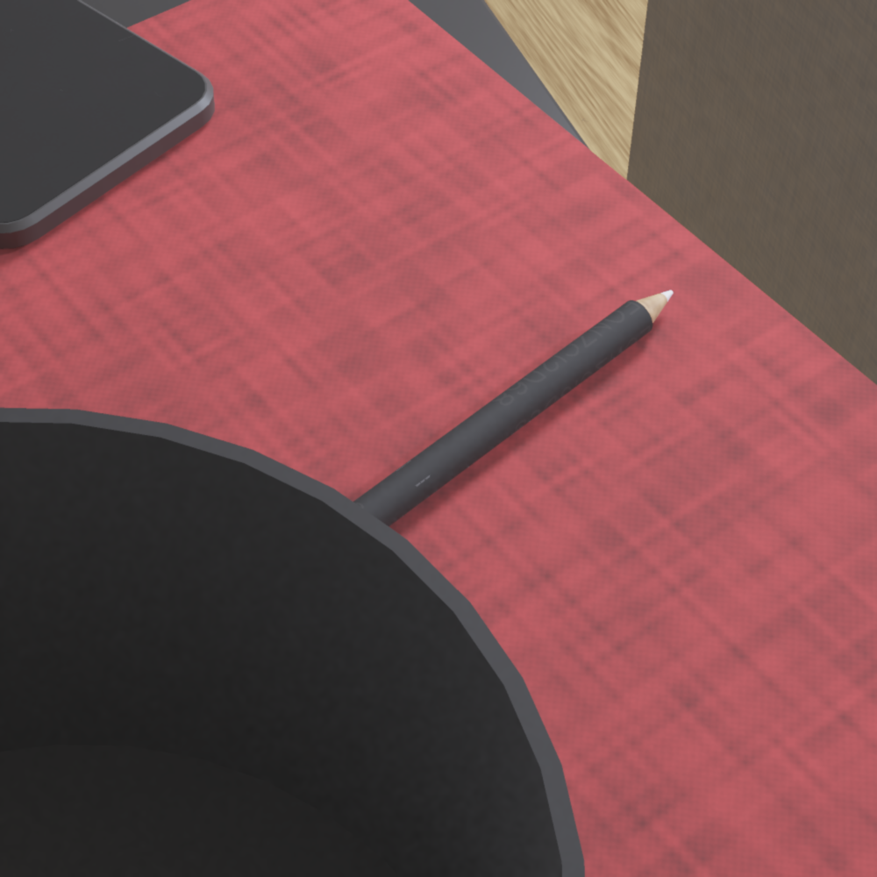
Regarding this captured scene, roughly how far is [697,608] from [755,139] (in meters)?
0.803

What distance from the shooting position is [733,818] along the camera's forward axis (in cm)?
36.7

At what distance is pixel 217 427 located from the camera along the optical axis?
1.407ft

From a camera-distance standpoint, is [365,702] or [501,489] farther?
[501,489]

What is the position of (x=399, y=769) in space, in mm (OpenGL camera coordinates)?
(-7, -56, -328)

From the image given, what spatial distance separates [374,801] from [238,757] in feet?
0.108

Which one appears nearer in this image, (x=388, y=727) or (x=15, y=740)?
(x=388, y=727)

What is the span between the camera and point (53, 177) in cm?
46.9

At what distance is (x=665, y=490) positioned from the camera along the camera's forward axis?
1.375 feet

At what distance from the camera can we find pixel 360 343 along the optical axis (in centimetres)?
44.6

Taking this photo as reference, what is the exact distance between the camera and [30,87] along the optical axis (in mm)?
491

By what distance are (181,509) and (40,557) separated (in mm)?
31

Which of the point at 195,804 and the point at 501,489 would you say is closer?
the point at 195,804

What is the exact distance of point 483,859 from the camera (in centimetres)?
31.0

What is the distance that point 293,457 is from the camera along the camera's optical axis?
42.3cm

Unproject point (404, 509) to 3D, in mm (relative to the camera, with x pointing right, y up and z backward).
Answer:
(-7, -15, -408)

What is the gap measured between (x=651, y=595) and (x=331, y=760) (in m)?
0.087

